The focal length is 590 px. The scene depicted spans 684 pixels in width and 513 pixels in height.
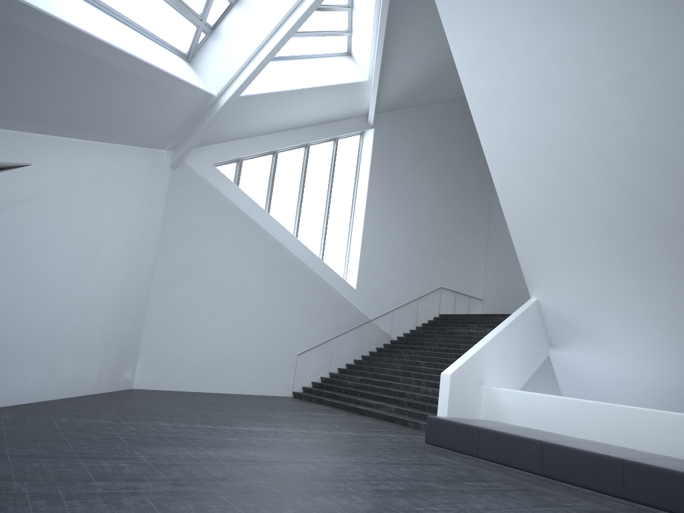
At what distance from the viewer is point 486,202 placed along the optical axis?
2710 cm

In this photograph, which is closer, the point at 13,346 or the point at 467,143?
the point at 13,346

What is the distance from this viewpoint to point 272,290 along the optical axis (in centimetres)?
1760

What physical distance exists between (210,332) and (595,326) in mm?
10369

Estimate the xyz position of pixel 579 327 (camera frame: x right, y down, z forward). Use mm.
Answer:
(6668, 1998, 16633)

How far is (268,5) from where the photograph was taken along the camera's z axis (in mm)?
12560

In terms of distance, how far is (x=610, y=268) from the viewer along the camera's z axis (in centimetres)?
1382

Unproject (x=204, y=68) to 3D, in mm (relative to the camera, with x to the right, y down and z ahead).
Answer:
(-3176, -4351, 13706)

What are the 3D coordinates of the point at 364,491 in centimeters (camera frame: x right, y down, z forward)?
(23, 240, 606)

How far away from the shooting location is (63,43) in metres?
7.68

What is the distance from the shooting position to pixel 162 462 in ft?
20.6

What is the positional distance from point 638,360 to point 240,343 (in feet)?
35.1

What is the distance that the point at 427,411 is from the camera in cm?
1384

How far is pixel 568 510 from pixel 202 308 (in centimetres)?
1135

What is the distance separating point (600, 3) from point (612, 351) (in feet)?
32.6

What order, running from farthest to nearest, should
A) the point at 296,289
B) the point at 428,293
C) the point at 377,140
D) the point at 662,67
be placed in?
1. the point at 428,293
2. the point at 377,140
3. the point at 296,289
4. the point at 662,67

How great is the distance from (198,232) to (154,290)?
1.98m

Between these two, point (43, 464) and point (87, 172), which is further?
point (87, 172)

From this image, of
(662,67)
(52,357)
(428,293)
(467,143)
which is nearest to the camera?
(662,67)

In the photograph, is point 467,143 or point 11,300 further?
point 467,143

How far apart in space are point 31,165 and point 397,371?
37.8ft

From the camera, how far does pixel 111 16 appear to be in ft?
32.4

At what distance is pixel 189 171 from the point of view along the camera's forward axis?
15.6m
